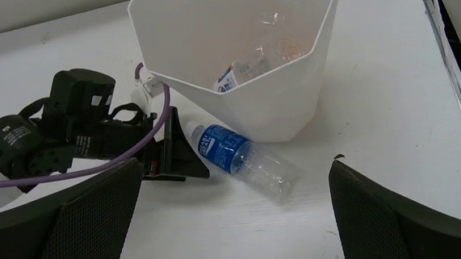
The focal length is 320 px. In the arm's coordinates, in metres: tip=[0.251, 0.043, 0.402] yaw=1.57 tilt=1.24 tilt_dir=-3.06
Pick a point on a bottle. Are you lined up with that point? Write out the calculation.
Bottle: at (245, 159)
Spot straight below the gripper: (301, 220)
Gap right in the picture ≈ -0.088 m
Gap up in the picture ≈ 0.102 m
Picture right, in the arm's axes = (cos(yaw), sin(yaw)) = (cos(1.57), sin(1.57)) = (0.001, 1.000)
Picture up, in the arm's axes = (-sin(yaw), cos(yaw)) = (-1.000, 0.001)
Move = gap right * picture right + gap up * picture up = -0.088 * (0.001, 1.000) + 0.102 * (-1.000, 0.001) = (-0.102, -0.088) m
Goal = tip + move = (0.251, 0.043) + (-0.102, -0.088) = (0.149, -0.045) m
Distance to move = sqrt((-0.102)^2 + (-0.088)^2) = 0.135 m
Lined up (within 0.02 m)? 0.135 >= 0.02, so no
